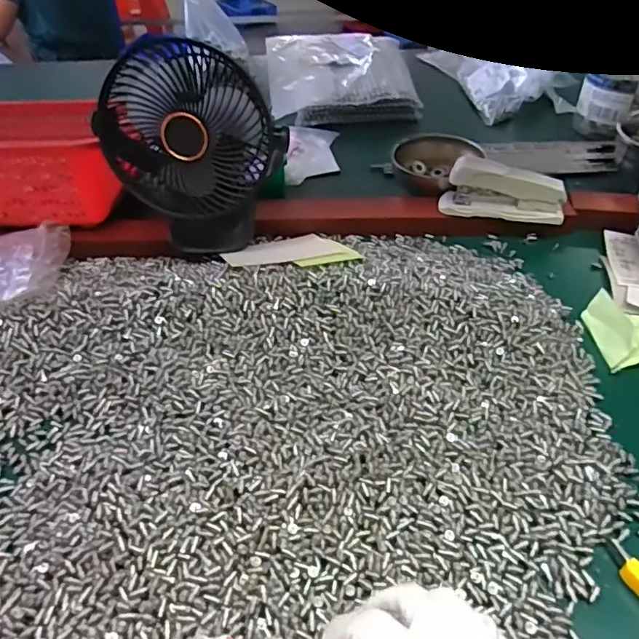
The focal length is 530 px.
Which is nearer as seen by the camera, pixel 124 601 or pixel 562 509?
pixel 124 601

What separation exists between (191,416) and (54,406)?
0.11 metres

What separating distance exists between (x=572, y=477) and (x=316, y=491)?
0.17 metres

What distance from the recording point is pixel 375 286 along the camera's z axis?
1.532 ft

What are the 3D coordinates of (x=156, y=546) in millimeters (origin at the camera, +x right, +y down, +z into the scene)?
(-98, 137, 320)

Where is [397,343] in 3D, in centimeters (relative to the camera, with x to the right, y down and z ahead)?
(6.4, 2.0, 44.0)

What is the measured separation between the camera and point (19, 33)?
2168 mm

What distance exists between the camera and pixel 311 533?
33.5cm

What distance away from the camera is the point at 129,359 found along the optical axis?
432 mm

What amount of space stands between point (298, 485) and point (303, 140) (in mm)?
529

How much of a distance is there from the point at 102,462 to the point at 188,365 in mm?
94

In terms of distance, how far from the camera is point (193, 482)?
356 millimetres

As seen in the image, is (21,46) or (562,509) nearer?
(562,509)

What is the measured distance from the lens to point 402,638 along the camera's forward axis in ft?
0.74

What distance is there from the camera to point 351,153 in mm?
734

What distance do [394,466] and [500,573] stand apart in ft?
0.30

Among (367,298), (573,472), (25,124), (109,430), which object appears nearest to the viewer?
(573,472)

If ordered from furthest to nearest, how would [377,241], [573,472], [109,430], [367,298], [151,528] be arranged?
[377,241]
[367,298]
[109,430]
[573,472]
[151,528]

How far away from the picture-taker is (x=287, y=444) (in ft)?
1.24

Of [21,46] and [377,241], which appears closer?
[377,241]

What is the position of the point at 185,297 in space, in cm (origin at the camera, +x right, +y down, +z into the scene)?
(-11.5, -1.9, 45.2)

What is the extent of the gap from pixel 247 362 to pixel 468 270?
230mm

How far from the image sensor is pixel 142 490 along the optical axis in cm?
35.2
